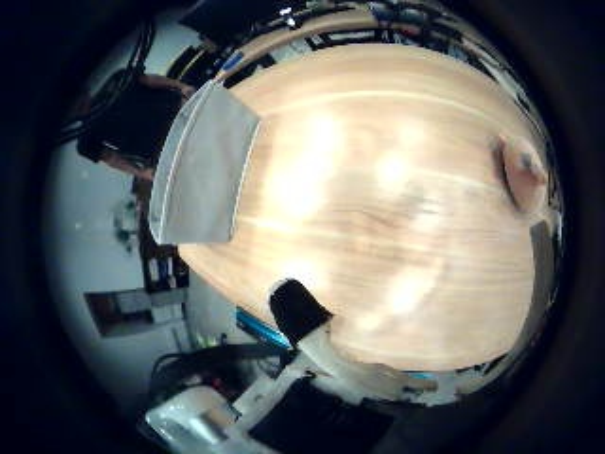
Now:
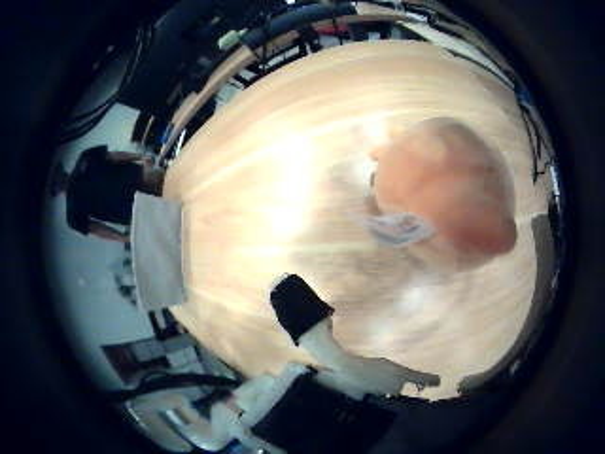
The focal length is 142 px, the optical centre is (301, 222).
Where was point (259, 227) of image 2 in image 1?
[418, 150]
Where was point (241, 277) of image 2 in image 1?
[382, 198]
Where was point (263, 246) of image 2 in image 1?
[423, 168]
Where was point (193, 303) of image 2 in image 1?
[243, 244]
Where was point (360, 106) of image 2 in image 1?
[477, 108]
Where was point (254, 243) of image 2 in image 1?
[410, 162]
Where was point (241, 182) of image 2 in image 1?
[387, 107]
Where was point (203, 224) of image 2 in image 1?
[307, 136]
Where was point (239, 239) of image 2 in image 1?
[386, 155]
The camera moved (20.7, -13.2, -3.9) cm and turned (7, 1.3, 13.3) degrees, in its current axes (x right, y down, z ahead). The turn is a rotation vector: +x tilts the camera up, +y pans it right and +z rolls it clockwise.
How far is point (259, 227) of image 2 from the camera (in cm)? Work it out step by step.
Same point in image 1: (418, 150)
Lens distortion: too large to triangulate
Estimated depth ≈ 21.4 cm
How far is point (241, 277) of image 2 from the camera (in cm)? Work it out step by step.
Same point in image 1: (382, 198)
Lens distortion: too large to triangulate
Estimated depth ≈ 22.9 cm
